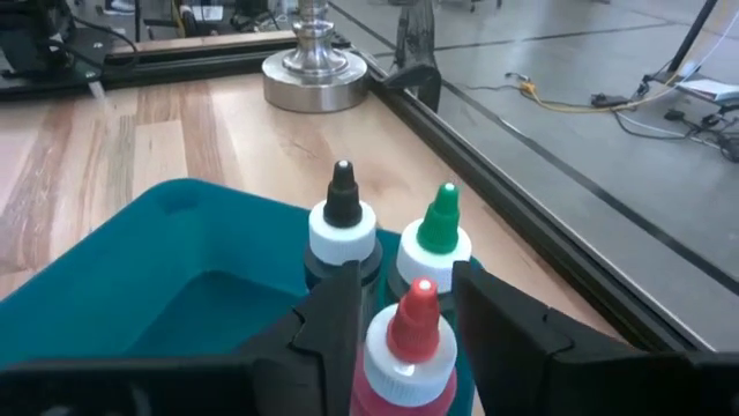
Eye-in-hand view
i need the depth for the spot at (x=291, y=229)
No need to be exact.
Its depth is about 8 inches.
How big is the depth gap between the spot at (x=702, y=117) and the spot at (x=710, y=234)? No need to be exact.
The spot at (x=702, y=117) is 30 inches farther back.
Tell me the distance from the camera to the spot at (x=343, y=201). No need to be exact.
Its depth is about 5 inches.
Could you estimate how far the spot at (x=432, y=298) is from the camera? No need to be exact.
The depth is 4 inches.
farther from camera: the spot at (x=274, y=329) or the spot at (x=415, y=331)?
The spot at (x=415, y=331), by depth.
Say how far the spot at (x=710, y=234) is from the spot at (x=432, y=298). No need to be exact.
Estimated: 81 inches.
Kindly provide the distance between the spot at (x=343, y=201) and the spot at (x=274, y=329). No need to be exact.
About 3 inches apart.
